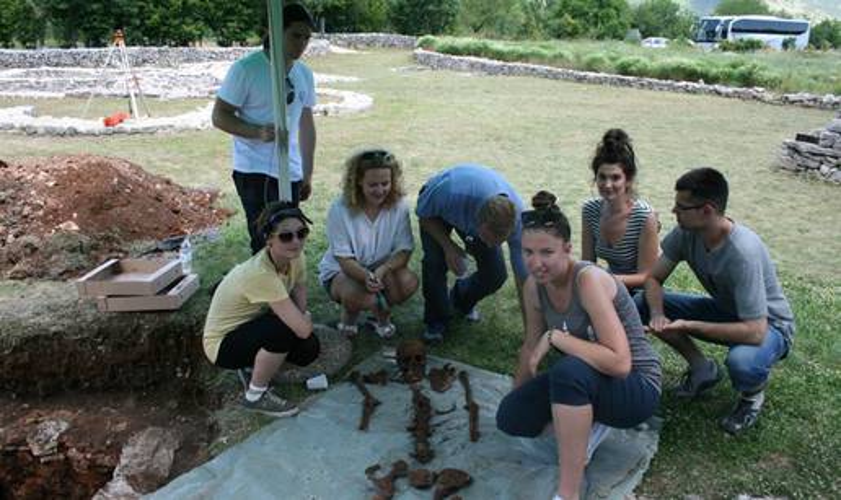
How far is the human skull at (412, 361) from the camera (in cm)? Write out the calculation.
Edges: (410, 339), (410, 384)
Real span ≈ 27.8 cm
Apparent span = 384 − 339 = 45 px
Focal length ≈ 660 px
Depth = focal length × real span ÷ apparent span = 660 × 27.8 ÷ 45 = 407.7 cm
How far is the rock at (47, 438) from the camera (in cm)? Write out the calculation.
Edges: (30, 451), (69, 422)
Real span ≈ 30.2 cm
Apparent span = √((69 − 30)² + (451 − 422)²) = 49 px
Depth = focal length × real span ÷ apparent span = 660 × 30.2 ÷ 49 = 406.8 cm
